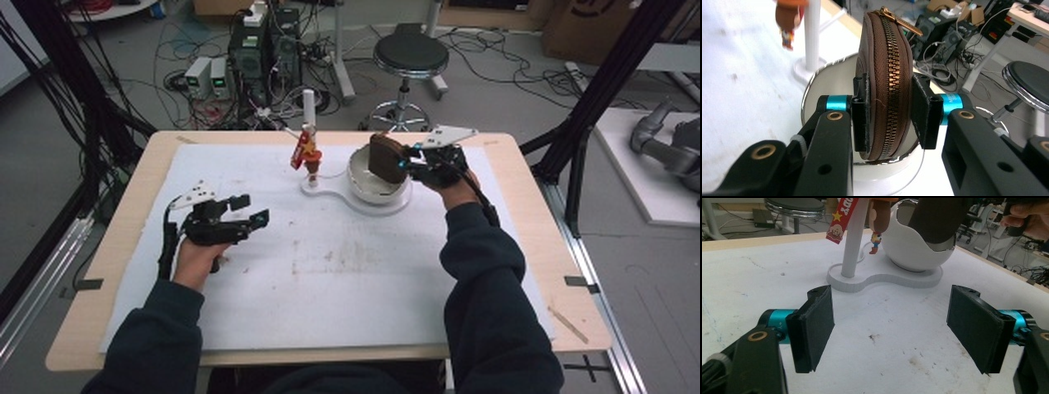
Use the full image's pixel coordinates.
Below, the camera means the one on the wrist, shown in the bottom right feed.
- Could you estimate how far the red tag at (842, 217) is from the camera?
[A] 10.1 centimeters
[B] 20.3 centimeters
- [B]
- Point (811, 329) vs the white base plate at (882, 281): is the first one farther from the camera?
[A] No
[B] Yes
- [A]
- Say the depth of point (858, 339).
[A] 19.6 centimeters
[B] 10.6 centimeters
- [A]
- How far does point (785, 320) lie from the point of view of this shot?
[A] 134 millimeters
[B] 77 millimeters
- [B]
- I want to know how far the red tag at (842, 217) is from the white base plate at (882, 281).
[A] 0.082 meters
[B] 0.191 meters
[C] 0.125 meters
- [C]
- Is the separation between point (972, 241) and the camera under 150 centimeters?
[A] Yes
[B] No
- [B]
